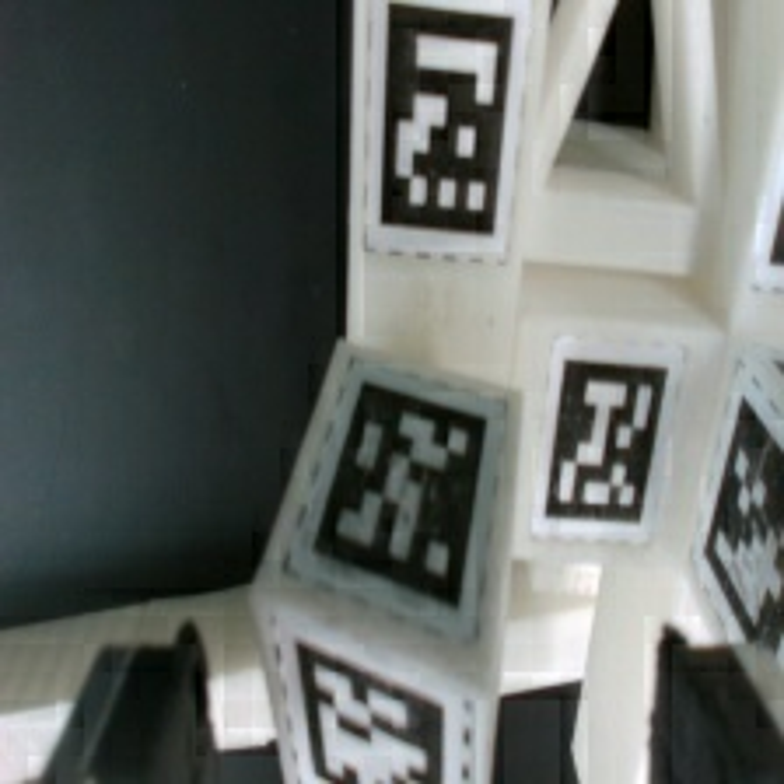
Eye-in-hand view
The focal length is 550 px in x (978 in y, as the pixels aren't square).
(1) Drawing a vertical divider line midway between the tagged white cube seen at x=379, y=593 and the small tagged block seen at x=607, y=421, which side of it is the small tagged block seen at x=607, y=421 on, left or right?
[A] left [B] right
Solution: [B] right
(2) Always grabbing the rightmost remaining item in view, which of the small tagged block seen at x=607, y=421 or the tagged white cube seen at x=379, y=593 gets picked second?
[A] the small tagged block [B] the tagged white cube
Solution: [B] the tagged white cube
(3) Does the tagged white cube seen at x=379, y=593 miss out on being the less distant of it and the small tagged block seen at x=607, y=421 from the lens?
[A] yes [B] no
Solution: [B] no
